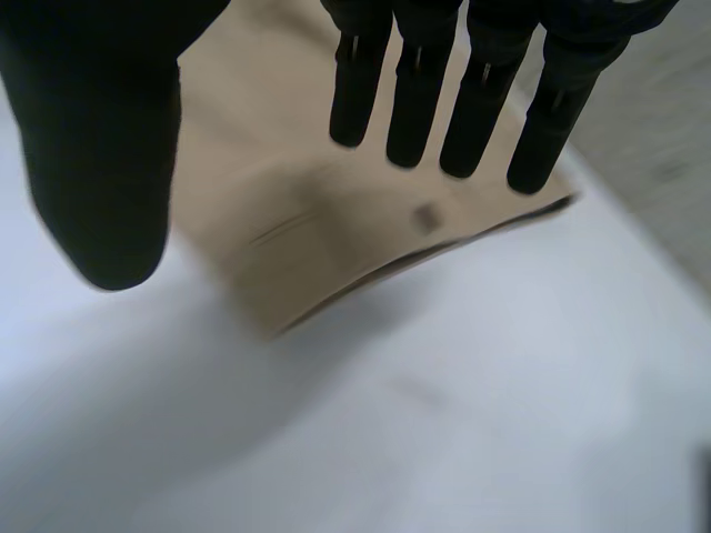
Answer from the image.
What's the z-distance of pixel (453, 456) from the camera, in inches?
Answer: 8.7 inches
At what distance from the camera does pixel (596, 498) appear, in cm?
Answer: 25.7 centimetres
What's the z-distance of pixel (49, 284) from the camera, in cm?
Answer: 16.6 centimetres
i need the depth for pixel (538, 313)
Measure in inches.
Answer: 13.3 inches
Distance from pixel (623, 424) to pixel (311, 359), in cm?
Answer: 24.7 centimetres
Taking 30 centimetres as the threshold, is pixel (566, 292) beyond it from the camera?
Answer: yes
